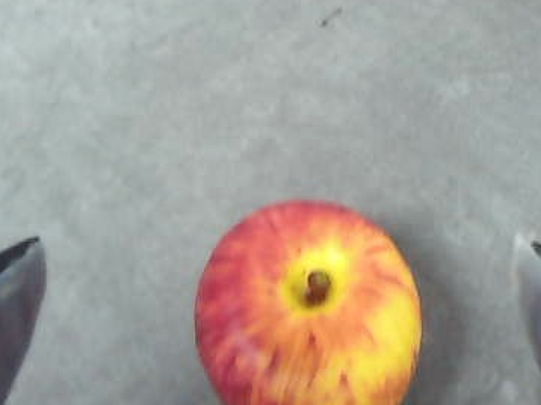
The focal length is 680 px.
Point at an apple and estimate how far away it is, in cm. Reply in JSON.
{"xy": [309, 316], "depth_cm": 19.4}
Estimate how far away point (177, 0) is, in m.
0.36
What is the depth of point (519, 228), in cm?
27.1
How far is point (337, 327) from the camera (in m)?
0.19
